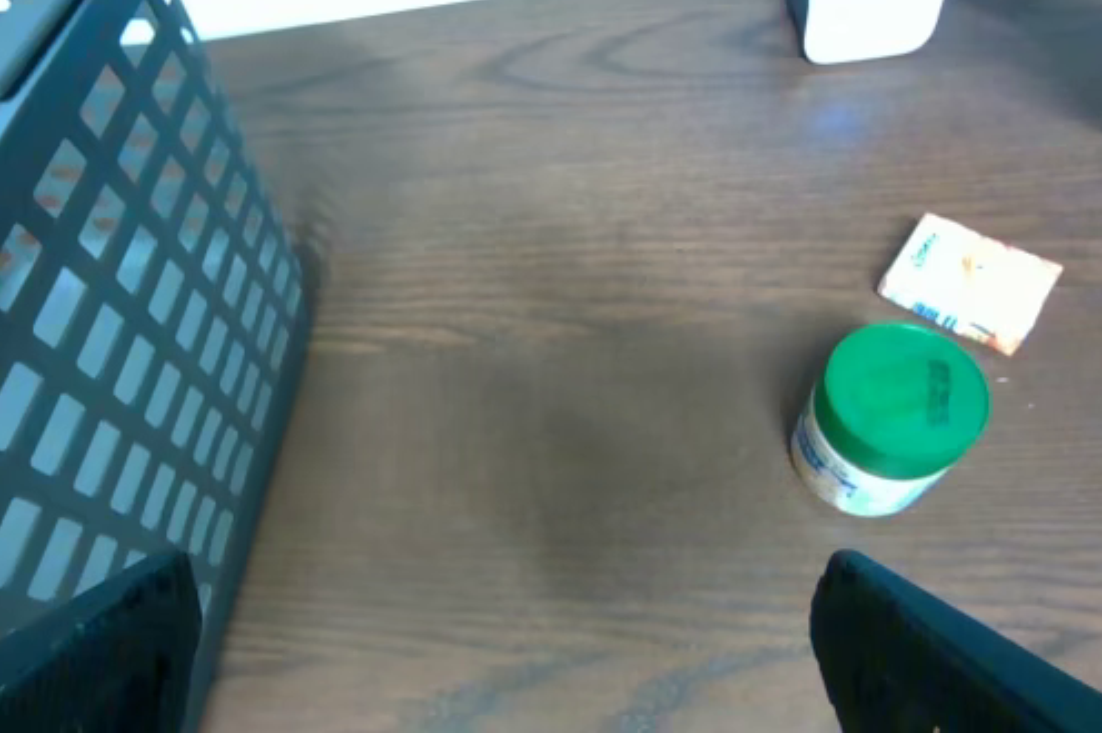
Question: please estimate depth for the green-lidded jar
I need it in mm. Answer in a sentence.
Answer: I'd estimate 303 mm.

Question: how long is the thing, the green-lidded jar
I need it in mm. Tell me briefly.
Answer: Roughly 96 mm.

